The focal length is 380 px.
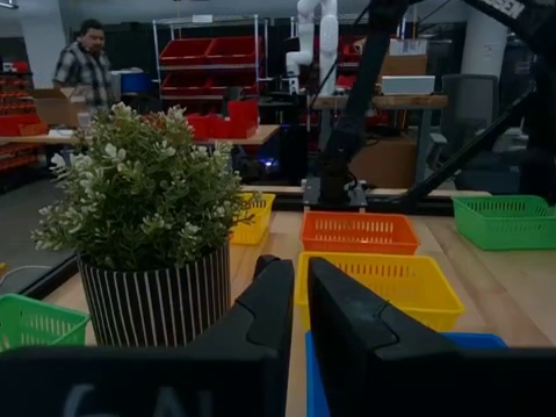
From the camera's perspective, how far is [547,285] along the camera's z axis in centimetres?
49.2

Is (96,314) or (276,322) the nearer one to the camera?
(276,322)

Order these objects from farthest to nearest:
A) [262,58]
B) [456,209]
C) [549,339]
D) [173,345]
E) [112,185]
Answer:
[262,58]
[456,209]
[549,339]
[173,345]
[112,185]

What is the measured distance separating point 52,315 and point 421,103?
1.795 metres

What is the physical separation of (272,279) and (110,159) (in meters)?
0.222

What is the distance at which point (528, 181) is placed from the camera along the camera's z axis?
0.623m

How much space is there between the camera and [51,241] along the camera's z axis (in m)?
0.290

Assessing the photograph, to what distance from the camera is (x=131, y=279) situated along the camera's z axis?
0.288m

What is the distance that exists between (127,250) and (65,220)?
51 mm

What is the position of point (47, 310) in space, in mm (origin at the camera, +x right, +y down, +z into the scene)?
(-219, 97, 350)

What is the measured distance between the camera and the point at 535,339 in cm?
38.6

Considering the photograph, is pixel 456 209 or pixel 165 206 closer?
pixel 165 206

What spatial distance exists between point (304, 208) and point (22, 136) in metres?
2.211

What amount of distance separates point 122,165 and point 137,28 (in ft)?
11.963

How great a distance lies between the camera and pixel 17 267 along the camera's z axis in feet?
6.713

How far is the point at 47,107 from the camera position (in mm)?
2254

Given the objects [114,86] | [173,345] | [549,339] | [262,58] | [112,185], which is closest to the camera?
[112,185]

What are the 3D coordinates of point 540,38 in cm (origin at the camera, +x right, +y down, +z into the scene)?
(38.3, -24.7, 55.0)

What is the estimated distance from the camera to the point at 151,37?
334.9 cm

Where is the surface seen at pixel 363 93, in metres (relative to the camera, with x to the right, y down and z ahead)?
(0.154, -0.207, 0.678)

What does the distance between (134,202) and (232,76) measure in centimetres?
294.8

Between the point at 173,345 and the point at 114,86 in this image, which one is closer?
the point at 173,345

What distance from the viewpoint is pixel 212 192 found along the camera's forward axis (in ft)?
0.957
